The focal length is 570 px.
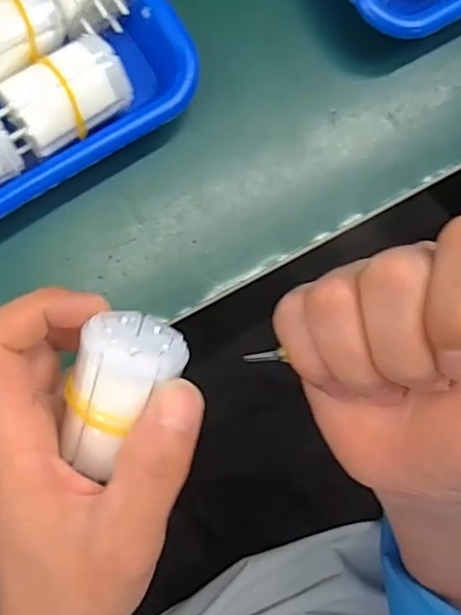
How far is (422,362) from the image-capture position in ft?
0.590

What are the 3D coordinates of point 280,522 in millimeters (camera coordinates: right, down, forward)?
(35, 162, 422)

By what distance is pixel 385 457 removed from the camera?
216 mm

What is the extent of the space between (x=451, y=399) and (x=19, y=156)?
223mm

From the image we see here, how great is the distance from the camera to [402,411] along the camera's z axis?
210 mm

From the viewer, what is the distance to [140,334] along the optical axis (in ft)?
0.668

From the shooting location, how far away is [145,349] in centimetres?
19.4

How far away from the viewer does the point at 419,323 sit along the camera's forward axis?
0.176 m

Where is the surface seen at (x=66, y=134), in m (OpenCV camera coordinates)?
(-0.083, -0.085, 0.282)

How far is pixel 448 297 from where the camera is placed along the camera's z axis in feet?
0.556

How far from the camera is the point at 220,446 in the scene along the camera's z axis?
0.453 meters

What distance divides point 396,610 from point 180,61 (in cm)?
32.3

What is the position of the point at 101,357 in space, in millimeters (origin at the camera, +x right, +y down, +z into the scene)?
(-44, 18, 190)

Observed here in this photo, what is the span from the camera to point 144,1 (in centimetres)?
30.0

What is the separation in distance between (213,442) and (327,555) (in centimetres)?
11.8
